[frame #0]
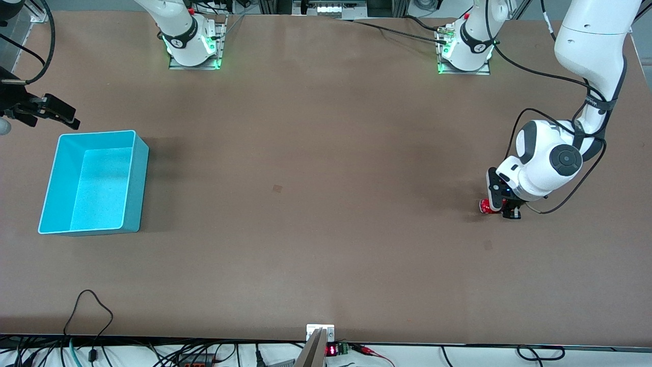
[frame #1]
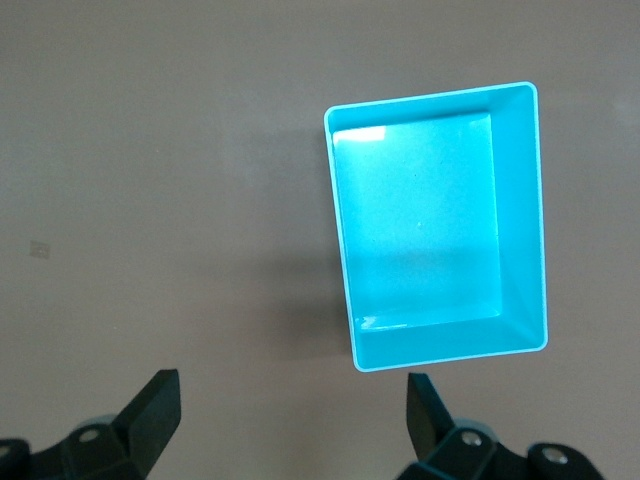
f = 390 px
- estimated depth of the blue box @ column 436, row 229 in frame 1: 21.9 inches
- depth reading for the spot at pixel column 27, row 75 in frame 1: 20.7 inches
